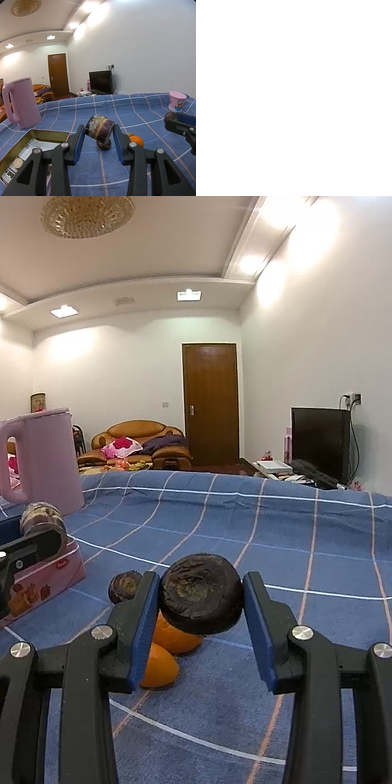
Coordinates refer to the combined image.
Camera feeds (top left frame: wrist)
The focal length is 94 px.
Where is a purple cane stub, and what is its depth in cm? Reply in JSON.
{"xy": [99, 128], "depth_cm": 10.9}
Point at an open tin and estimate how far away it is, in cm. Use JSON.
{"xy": [30, 133], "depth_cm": 22.6}
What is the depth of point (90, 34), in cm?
197.9
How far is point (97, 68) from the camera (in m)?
2.117
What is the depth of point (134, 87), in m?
1.398
